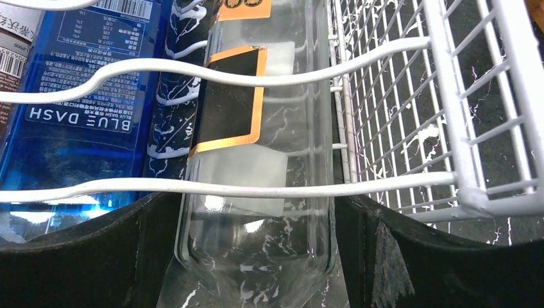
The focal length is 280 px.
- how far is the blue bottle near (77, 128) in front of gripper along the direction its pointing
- 0.010 meters
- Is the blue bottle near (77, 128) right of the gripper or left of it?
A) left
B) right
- A)
